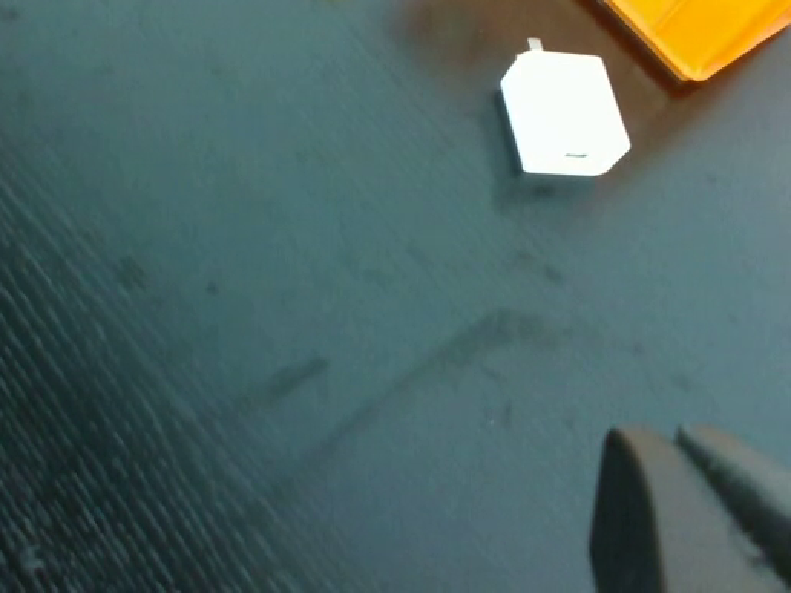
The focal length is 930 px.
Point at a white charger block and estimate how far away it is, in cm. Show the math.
Location: (566, 117)
Edges: (506, 124), (614, 92)
Apparent size = √((614 - 506)² + (124 - 92)²) = 113 px
Actual size ≈ 5.2 cm
Depth = focal length × actual size / apparent size = 930 × 5.2 / 113 = 42.8 cm
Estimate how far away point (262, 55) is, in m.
0.434
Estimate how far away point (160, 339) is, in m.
0.353
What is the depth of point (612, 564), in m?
0.100
